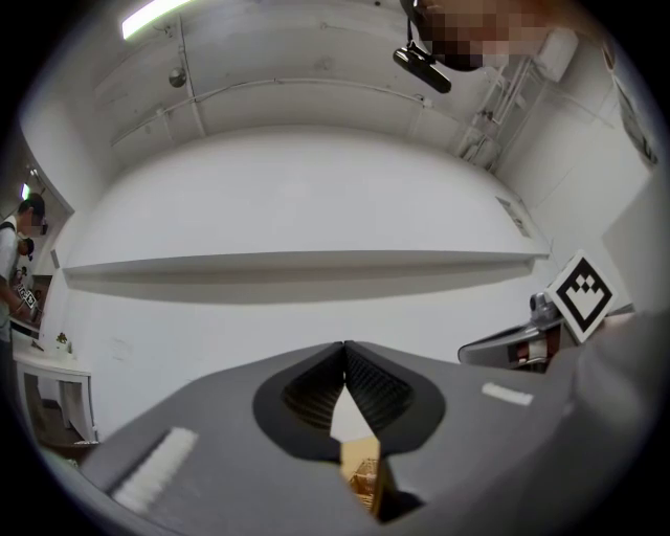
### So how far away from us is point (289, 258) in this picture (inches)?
23.7 in

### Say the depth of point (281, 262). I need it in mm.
629 mm

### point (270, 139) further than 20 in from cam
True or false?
True

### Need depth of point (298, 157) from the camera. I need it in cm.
90.1 cm

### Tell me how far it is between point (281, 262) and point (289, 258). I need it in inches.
2.1 in

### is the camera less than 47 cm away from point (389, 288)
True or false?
False

